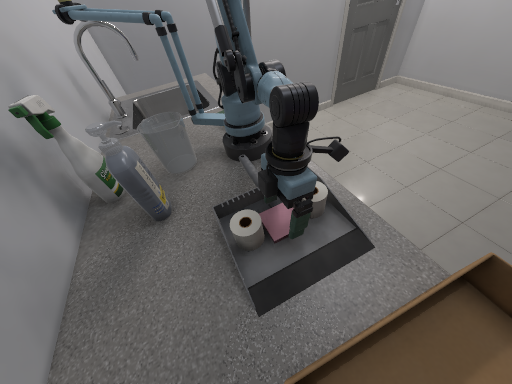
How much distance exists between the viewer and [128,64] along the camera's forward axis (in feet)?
4.952

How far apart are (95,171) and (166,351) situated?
42.8cm

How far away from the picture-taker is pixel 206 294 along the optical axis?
13.03 inches

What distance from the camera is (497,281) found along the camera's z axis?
253 mm

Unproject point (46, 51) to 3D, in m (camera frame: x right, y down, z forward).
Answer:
(-0.750, -0.503, 0.673)

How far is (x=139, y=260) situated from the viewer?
39.4cm

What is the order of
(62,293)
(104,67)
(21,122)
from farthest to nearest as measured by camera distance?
(104,67) > (21,122) > (62,293)

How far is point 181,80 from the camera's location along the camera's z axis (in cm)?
53.6

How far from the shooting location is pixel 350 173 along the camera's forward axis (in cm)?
173.8

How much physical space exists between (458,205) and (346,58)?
2011mm

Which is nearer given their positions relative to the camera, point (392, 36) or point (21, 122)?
point (21, 122)

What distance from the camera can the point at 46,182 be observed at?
1.417 ft

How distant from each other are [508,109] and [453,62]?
2.596 feet

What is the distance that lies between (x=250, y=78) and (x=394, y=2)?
3135mm

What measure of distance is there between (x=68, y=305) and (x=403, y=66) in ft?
13.196

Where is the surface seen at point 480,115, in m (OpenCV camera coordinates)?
(2.468, -0.841, 2.068)

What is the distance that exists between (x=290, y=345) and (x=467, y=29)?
11.584 ft

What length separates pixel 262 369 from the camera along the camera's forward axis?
256 millimetres

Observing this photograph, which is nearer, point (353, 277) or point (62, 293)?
point (353, 277)

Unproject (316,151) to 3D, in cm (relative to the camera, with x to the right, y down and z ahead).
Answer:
(9.3, -6.2, 29.0)

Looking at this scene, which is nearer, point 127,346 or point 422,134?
point 127,346

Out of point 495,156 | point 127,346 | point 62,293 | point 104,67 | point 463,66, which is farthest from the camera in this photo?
point 463,66

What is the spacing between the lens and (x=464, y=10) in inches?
80.17
